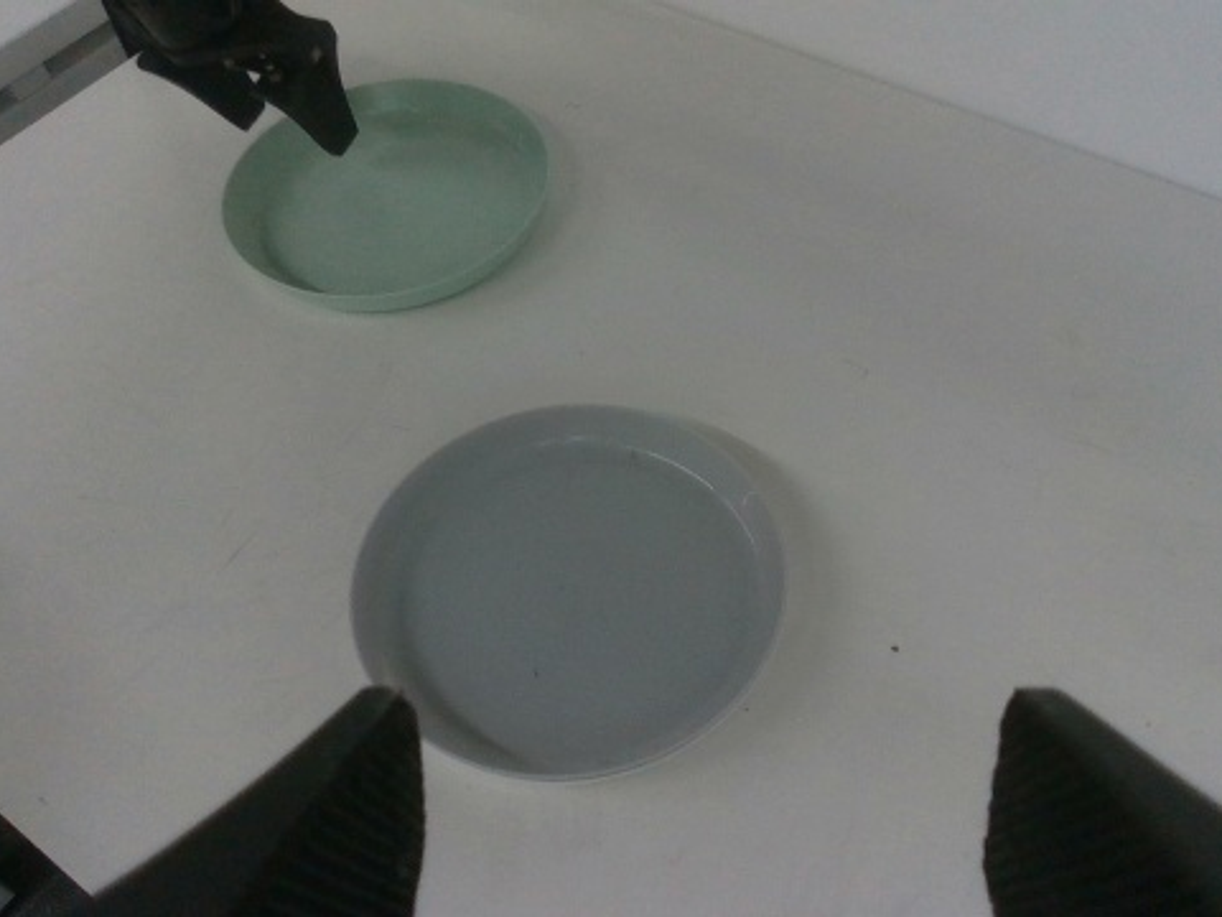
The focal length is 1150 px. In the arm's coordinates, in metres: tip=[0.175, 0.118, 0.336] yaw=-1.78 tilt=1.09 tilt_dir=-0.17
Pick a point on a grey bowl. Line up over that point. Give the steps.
Grey bowl: pixel (571, 587)
Going straight down, the gripper lands: below the picture
Gap right in the picture ≈ -0.063 m
Gap up in the picture ≈ 0.241 m
Picture right, in the arm's axes = (cos(yaw), sin(yaw)) = (cos(-1.78), sin(-1.78)) = (-0.208, -0.978)
Picture up, in the arm's axes = (-sin(yaw), cos(yaw)) = (0.978, -0.208)
Move = gap right × picture right + gap up × picture up = -0.063 × (-0.208, -0.978) + 0.241 × (0.978, -0.208) = (0.249, 0.011) m
Goal = tip + move = (0.175, 0.118) + (0.249, 0.011) = (0.424, 0.129) m
Length of the move = √(0.249² + 0.011²) = 0.249 m
Already lined up (within 0.02 m)? 0.249 ≥ 0.02, so no
